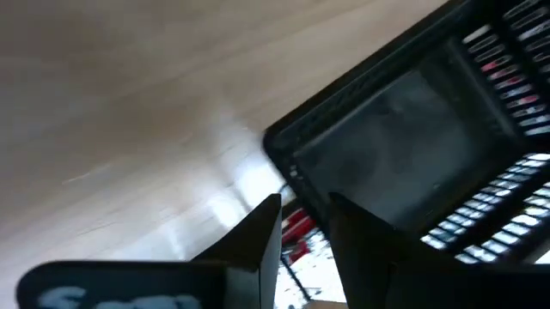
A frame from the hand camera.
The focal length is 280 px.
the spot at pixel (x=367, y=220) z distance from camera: 7.9 cm.
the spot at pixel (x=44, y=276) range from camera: 3.5 cm.
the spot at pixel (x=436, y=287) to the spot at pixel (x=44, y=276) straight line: 5.6 cm.
